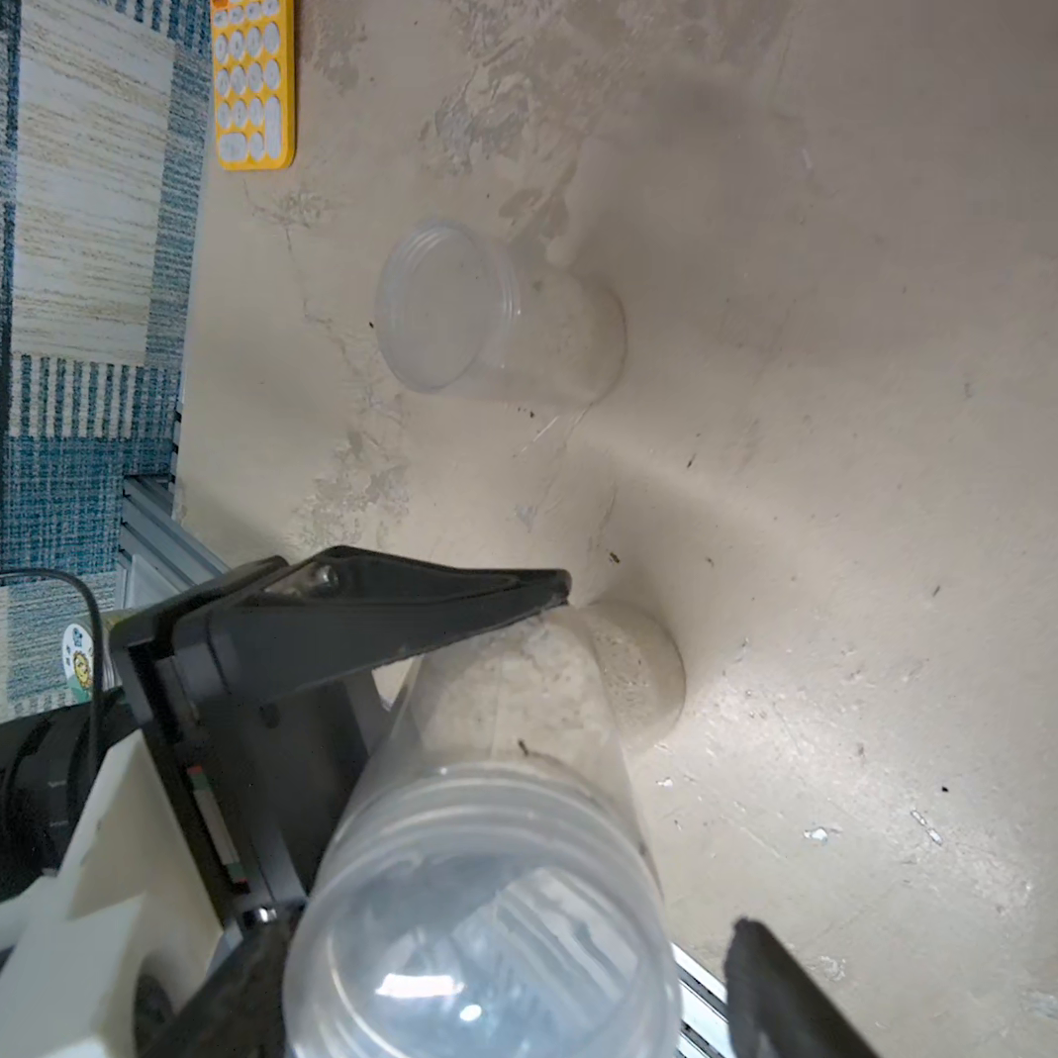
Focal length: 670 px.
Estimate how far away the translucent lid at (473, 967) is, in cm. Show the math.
Actual span ≈ 5.0 cm
Edges: (310, 905), (673, 1045)
Span in pixels = √((673 - 310)² + (1045 - 905)²) = 389 px
Depth = focal length × actual span / span in pixels = 670 × 5.0 / 389 = 8.6 cm
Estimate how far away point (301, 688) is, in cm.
15.3
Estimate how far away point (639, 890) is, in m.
0.087
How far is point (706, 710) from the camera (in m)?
0.362
